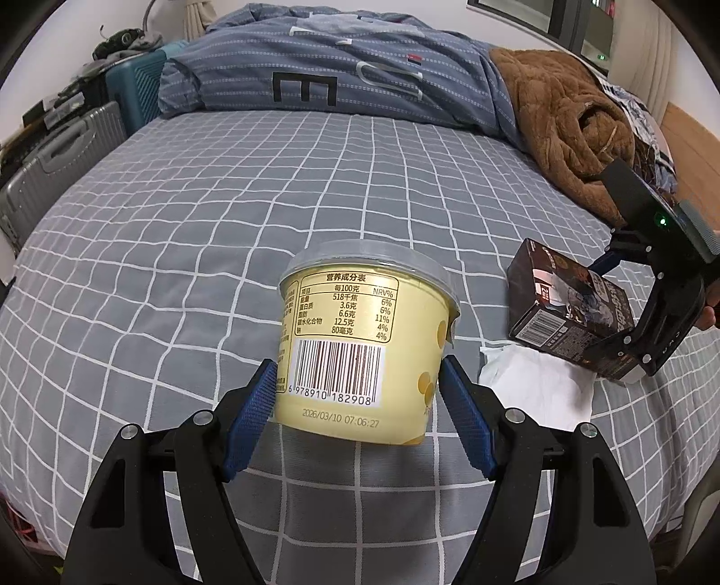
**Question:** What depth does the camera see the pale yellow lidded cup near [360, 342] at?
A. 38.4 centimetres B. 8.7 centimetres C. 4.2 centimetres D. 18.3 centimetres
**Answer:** B

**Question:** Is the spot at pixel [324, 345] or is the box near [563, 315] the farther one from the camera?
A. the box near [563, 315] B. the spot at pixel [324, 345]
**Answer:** A

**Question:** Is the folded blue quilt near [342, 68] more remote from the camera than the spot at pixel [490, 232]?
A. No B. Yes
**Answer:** B

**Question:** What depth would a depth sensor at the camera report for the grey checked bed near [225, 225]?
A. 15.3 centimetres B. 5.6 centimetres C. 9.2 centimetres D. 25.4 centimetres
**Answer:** D

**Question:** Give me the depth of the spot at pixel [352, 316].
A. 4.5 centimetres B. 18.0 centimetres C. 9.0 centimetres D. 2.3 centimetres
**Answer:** C

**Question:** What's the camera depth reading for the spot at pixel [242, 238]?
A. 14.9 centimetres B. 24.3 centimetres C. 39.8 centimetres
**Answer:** B

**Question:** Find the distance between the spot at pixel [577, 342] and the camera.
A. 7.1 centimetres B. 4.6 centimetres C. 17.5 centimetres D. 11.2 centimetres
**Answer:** C

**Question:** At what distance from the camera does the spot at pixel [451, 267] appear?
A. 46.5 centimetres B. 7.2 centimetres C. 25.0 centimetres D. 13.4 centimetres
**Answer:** C

